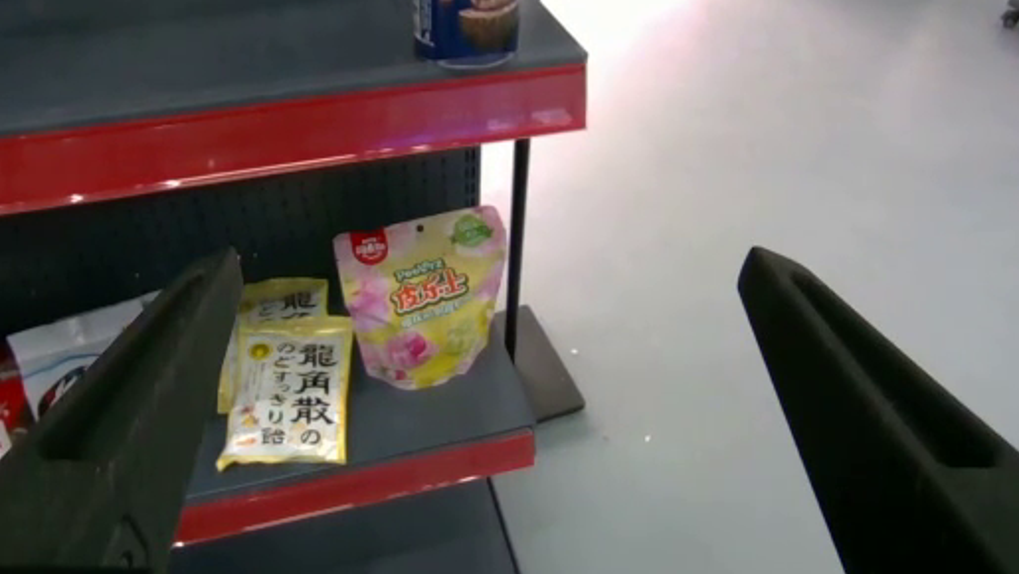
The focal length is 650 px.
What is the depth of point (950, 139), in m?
2.047
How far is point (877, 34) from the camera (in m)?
2.493
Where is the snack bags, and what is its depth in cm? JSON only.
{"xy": [291, 392], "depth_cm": 71.3}
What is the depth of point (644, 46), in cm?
242.5
